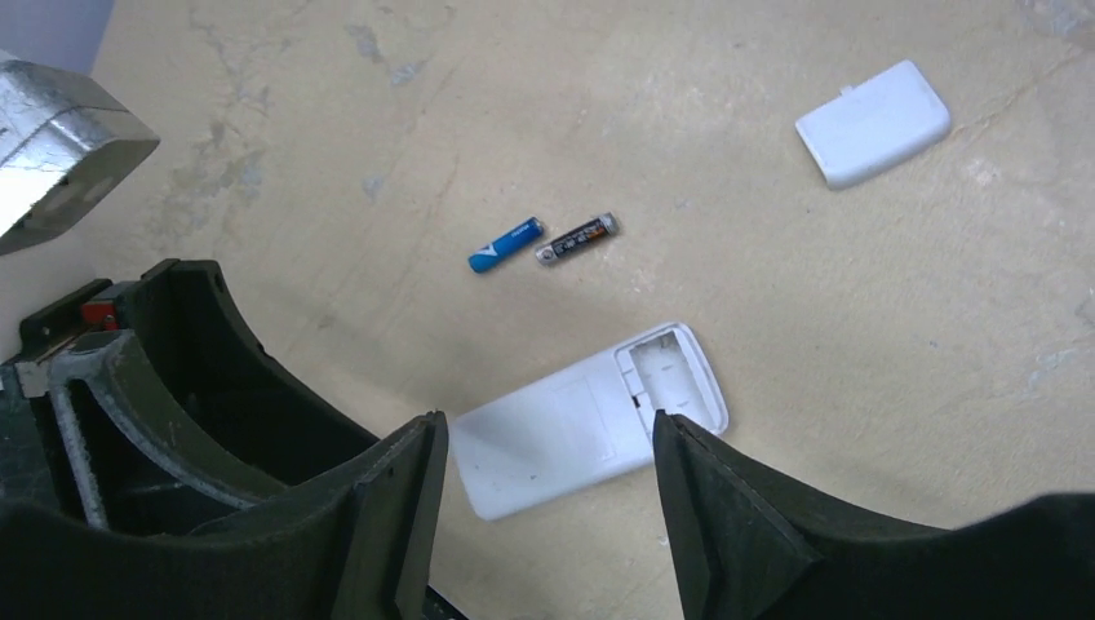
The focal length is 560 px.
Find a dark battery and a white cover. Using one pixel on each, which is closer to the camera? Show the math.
Dark battery: pixel (576, 238), depth ≈ 27.1 cm
White cover: pixel (874, 123), depth ≈ 22.5 cm
Compare the depths: 22.5 < 27.1
Closer to the camera: white cover
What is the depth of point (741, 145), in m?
0.252
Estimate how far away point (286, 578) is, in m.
0.065
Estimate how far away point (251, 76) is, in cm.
38.7
